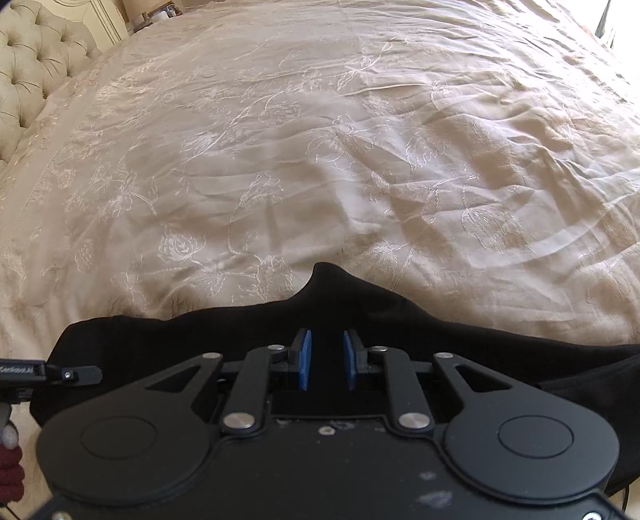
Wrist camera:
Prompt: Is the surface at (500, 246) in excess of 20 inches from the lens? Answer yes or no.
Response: no

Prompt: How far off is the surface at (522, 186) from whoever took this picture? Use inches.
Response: 9.3 inches

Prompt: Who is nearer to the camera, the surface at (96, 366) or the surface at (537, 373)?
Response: the surface at (537, 373)

